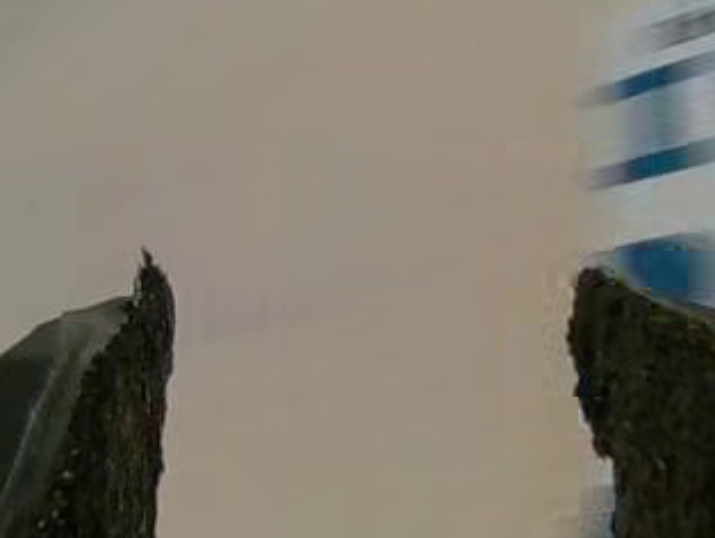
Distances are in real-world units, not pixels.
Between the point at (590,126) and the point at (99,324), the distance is 160 mm.
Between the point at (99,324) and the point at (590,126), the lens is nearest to the point at (99,324).
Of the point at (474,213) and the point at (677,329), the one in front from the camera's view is the point at (677,329).
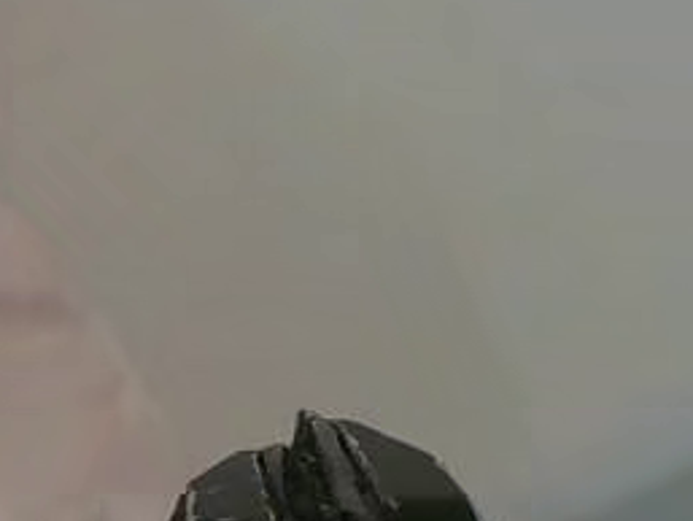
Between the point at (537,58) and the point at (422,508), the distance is 148 mm.
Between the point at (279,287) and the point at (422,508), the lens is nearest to the point at (422,508).
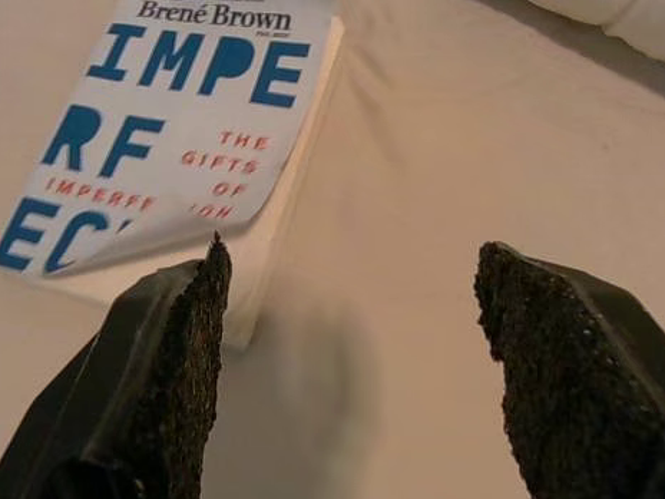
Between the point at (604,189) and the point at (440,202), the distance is 63 mm.
